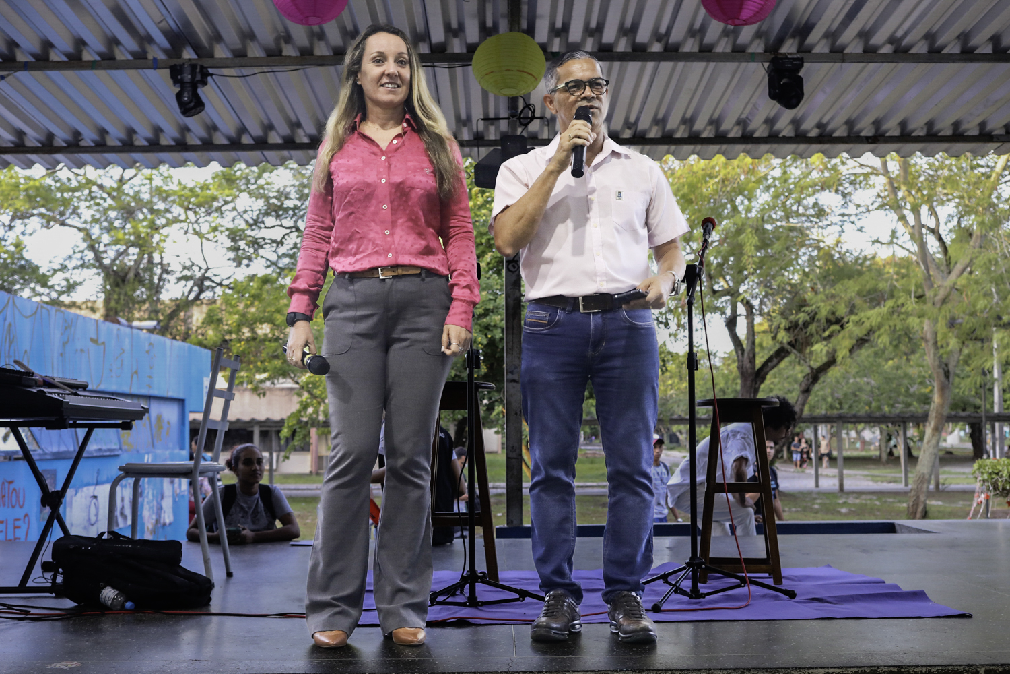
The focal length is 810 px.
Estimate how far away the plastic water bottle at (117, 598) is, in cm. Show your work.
Edge pixels: (101, 590), (133, 609)
True span ≈ 12.5 cm
Span in the image = √((133 - 101)² + (609 - 590)²) = 37 px
Depth = focal length × true span / span in the image = 810 × 12.5 / 37 = 273.6 cm
